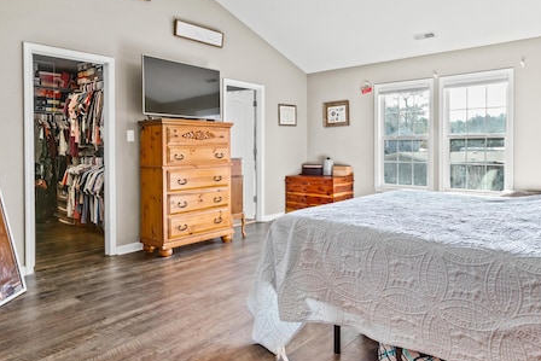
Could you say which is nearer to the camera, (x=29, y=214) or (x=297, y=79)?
(x=29, y=214)

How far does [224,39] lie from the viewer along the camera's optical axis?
4.85 metres

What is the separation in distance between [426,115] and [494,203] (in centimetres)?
290

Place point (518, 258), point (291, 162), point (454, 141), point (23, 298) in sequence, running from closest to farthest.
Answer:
point (518, 258) < point (23, 298) < point (454, 141) < point (291, 162)

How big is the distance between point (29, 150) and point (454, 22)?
4.49 metres

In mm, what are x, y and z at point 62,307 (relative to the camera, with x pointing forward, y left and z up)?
(2723, 1440, -869)

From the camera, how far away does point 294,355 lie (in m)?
2.10

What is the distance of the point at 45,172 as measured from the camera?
18.4ft

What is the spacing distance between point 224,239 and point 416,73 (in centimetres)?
332

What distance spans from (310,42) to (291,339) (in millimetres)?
4174

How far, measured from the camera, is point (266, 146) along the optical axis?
5.56 metres

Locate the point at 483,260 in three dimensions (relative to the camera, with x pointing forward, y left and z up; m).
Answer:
(1.41, -0.79, -0.29)

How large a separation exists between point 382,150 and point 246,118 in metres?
2.02

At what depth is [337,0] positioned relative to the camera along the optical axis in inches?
165

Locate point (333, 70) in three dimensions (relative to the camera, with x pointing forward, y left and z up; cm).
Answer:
(582, -100, 174)

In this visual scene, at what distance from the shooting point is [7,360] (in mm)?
2075

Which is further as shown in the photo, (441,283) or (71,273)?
(71,273)

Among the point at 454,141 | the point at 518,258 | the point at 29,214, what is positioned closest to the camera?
the point at 518,258

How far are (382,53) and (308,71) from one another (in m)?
1.35

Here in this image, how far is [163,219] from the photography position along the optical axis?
153 inches

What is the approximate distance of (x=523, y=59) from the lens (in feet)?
13.5

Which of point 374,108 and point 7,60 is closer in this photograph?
point 7,60

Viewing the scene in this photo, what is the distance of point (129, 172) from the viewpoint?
407 centimetres
